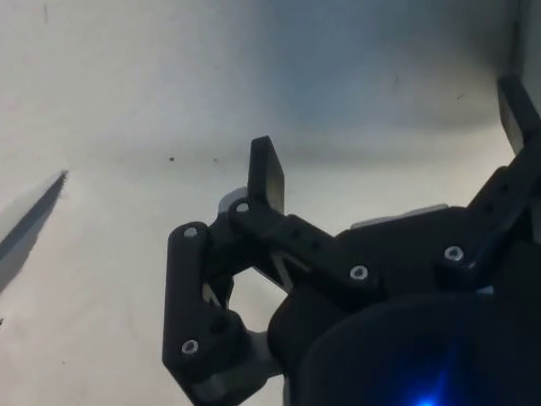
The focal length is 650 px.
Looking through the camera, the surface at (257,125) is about 18.7 in away.
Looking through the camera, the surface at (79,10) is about 15.0 in away.
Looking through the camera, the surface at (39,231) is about 17.2 in away.
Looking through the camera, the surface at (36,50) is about 15.0 in away.
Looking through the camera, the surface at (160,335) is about 21.0 in away.
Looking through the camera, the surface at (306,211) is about 21.3 in away.
